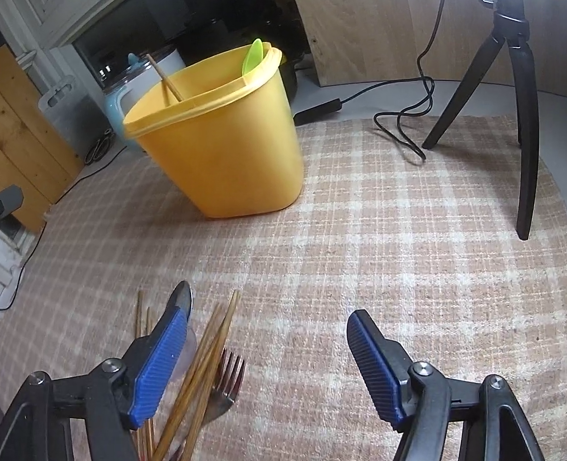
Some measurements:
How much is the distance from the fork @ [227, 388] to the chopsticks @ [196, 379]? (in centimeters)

2.7 cm

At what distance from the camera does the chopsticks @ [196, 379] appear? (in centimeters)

19.1 cm

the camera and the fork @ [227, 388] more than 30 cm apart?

No

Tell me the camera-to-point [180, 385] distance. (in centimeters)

20.0 cm

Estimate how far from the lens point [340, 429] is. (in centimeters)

15.3 cm

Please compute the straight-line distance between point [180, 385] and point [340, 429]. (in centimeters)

13.5 cm

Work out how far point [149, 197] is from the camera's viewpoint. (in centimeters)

38.2 cm

